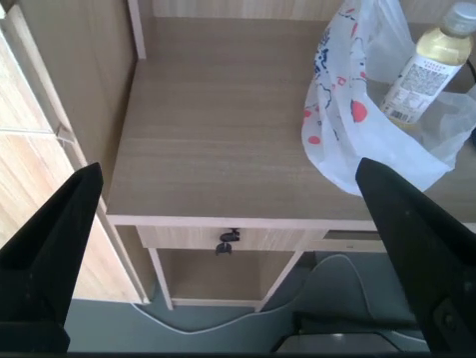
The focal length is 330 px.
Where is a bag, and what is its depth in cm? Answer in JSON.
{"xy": [378, 58], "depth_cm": 55.7}
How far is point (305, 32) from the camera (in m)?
0.67
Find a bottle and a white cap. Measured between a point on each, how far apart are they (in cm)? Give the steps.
Bottle: at (444, 44), depth ≈ 41.1 cm
White cap: at (464, 16), depth ≈ 38.7 cm
Offset in the image plane ≈ 2.3 cm
Depth offset = 41.1 - 38.7 = 2.4 cm
Total distance = √(offset in the image plane² + depth offset²) = √(2.3² + 2.4²) = 3.3 cm
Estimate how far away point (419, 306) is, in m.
0.09
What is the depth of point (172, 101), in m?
0.55
